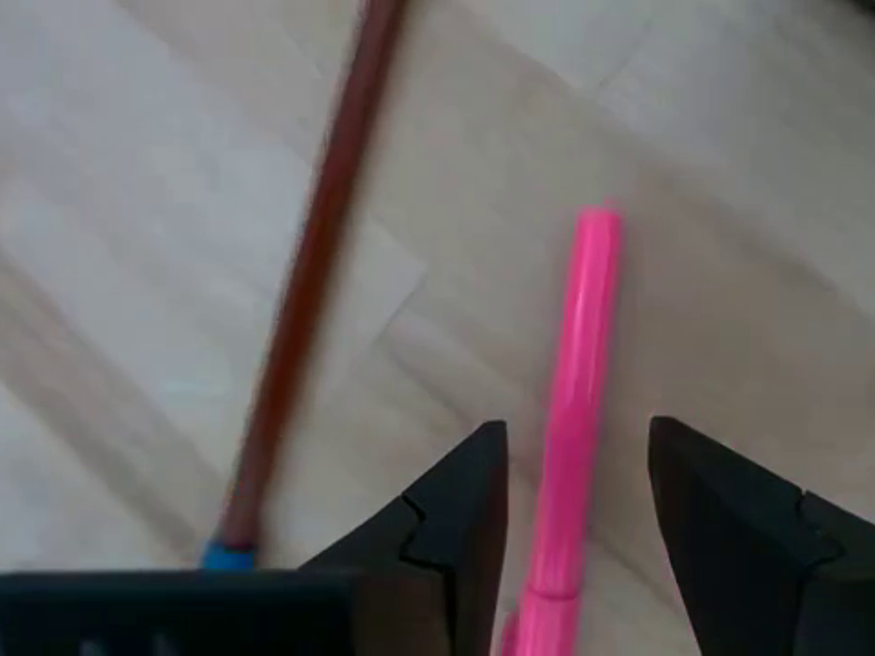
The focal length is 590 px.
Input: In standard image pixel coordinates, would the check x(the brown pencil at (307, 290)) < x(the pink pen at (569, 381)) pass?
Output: yes
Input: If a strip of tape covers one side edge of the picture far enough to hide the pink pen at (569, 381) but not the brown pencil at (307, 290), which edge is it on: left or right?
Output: right
